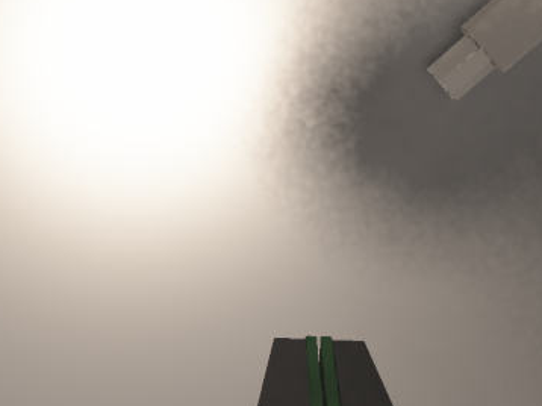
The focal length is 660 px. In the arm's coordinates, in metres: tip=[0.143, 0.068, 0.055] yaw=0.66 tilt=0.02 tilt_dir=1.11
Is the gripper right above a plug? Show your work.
Plug: pixel (524, 12)
Spot straight below the gripper: (298, 199)
Error right in the image ≈ 0.062 m
Error up in the image ≈ 0.063 m
Image right, in the arm's axes = (cos(yaw), sin(yaw)) = (cos(0.66), sin(0.66)) = (0.790, 0.613)
Image up, in the arm's axes = (-sin(yaw), cos(yaw)) = (-0.613, 0.790)
Move = error right × image right + error up × image up = 0.062 × (0.790, 0.613) + 0.063 × (-0.613, 0.790) = (0.010, 0.088) m
New position = tip + move = (0.143, 0.068) + (0.010, 0.088) = (0.153, 0.156) m
Distance to move = √(0.010² + 0.088²) = 0.089 m
Lined up (within 0.02 m)? 0.089 ≥ 0.02, so no
